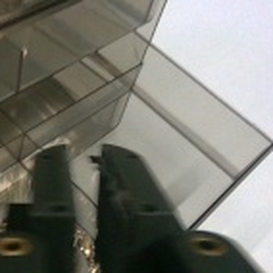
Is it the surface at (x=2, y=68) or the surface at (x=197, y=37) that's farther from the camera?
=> surface at (x=197, y=37)
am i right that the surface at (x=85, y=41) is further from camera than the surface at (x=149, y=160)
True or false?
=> false
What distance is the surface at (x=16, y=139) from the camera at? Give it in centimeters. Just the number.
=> 15.5
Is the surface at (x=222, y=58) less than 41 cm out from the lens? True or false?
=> true
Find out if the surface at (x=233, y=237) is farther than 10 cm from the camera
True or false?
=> true
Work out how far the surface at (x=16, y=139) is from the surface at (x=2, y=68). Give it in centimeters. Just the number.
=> 4.0
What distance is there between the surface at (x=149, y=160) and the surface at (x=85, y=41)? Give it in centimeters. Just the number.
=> 9.7
